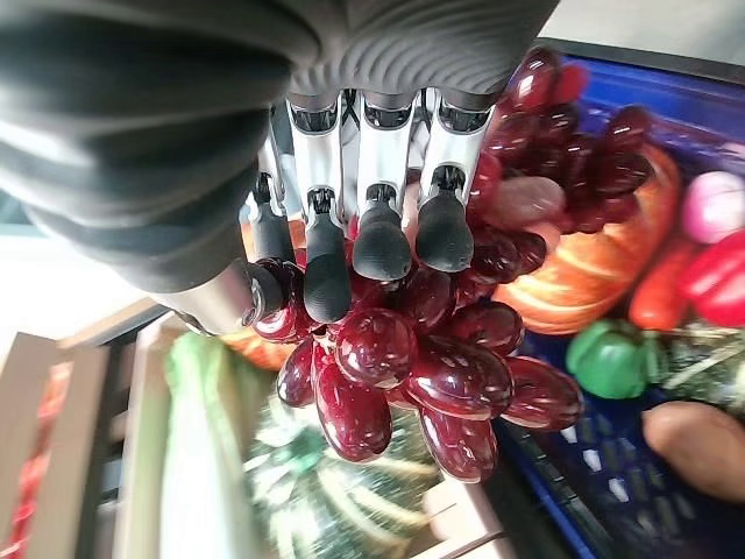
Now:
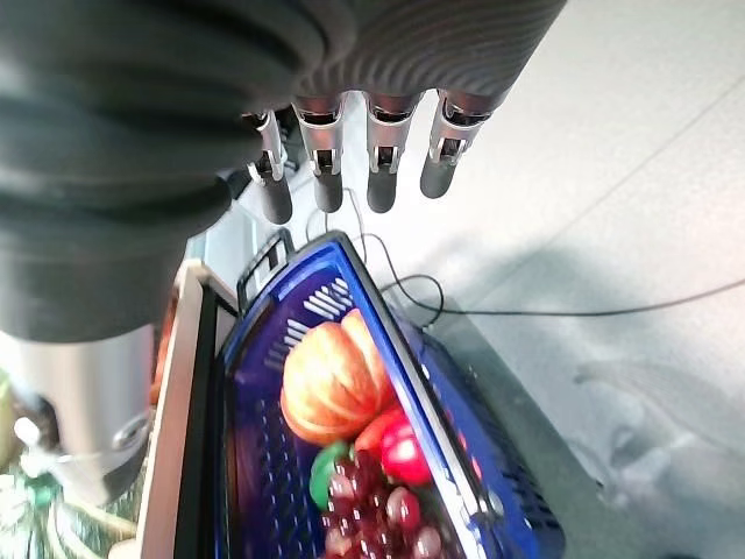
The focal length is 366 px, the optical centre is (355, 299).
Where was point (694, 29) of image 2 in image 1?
out of view
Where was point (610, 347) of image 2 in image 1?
out of view
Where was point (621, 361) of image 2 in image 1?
out of view
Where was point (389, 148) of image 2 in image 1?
moved
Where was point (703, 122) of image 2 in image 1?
out of view
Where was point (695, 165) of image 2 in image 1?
out of view
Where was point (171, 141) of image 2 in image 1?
on the gripper
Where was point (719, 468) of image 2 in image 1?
out of view
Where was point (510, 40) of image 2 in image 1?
on the gripper
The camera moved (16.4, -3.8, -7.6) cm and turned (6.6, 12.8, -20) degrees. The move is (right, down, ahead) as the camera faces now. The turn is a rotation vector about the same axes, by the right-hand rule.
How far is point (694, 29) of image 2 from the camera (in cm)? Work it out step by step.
In image 1: out of view, so can't triangulate
Depth ≈ 64.1 cm
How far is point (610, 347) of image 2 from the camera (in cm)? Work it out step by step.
In image 1: out of view, so can't triangulate
Depth ≈ 54.7 cm
